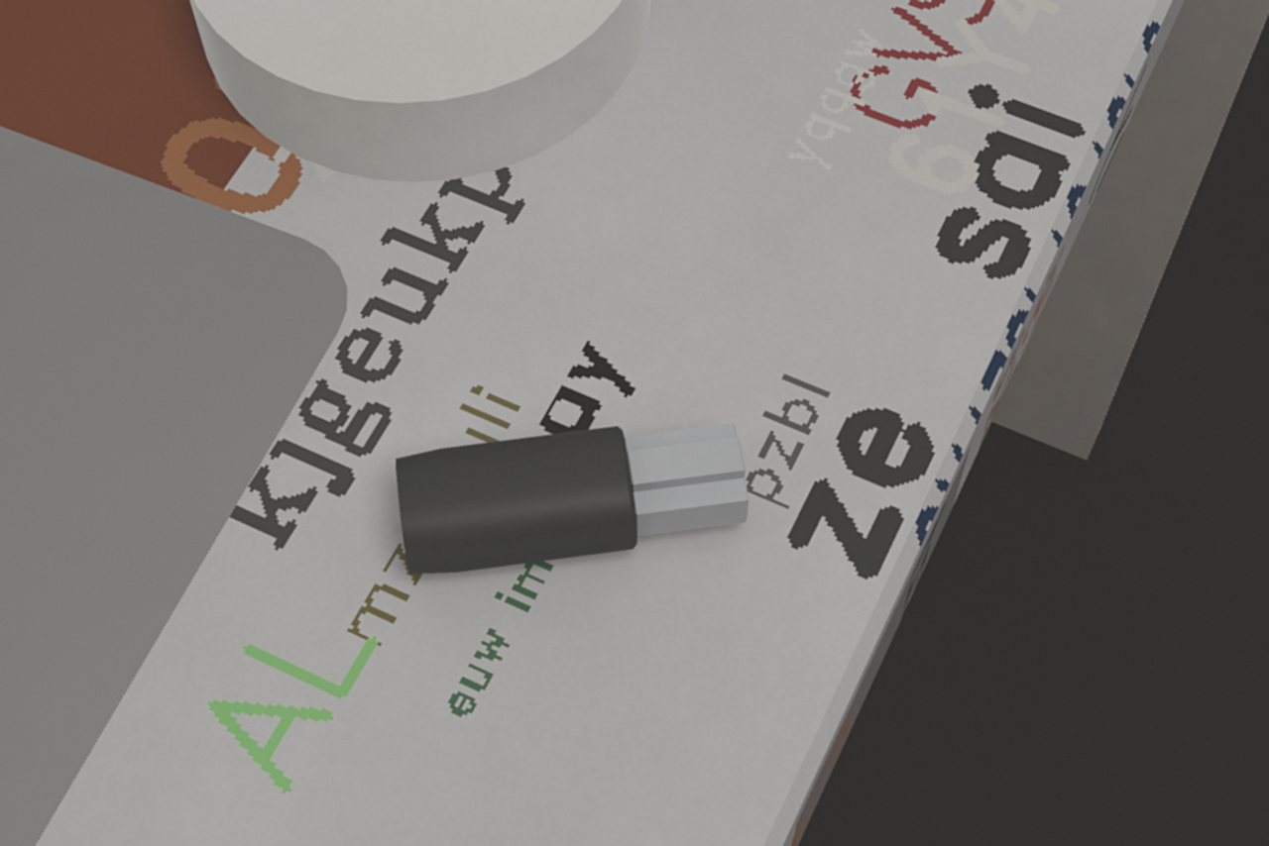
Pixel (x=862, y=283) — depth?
0.294 m.
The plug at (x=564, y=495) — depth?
0.262 m.
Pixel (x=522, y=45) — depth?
0.291 m.
